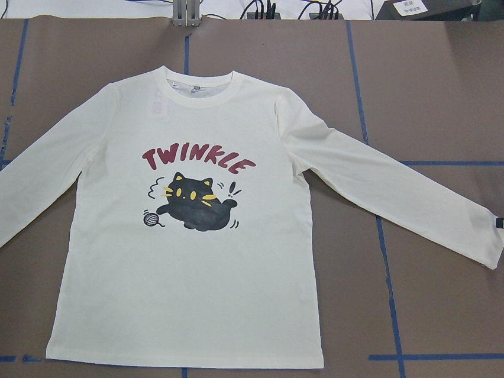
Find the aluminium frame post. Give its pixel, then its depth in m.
(186, 13), 0.990 m
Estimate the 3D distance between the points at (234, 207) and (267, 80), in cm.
33.4
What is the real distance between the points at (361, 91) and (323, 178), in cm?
26.3
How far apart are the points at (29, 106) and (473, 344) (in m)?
1.033
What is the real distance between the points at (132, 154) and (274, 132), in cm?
32.0
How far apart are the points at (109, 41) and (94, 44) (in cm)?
3.8
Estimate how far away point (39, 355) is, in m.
0.757
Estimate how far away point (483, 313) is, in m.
0.793
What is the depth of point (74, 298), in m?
0.790
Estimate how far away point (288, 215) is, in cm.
85.2
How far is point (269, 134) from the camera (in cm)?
92.5
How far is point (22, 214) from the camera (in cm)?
84.9
